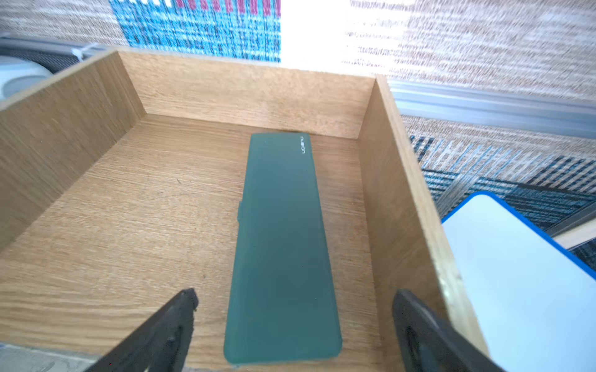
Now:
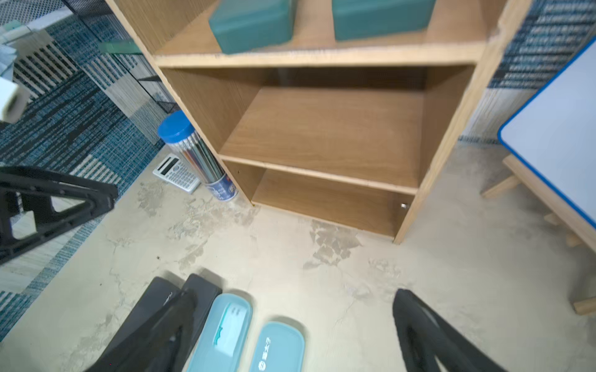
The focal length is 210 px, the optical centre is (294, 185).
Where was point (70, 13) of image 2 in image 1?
out of view
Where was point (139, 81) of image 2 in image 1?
out of view
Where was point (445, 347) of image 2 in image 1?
on the gripper
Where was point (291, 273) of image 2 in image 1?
out of view
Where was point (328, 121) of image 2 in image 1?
hidden
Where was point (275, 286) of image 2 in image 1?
out of view
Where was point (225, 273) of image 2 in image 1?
out of view
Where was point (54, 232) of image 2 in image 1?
moved
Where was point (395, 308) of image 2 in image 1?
on the gripper
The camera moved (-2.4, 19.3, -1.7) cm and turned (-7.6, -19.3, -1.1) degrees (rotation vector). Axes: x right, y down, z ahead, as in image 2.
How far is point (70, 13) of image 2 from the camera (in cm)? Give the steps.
Match in image 1: out of view, so can't triangulate
Estimated depth ≈ 42.1 cm
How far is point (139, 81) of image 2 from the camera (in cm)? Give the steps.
Match in image 1: out of view, so can't triangulate
Estimated depth ≈ 64.3 cm
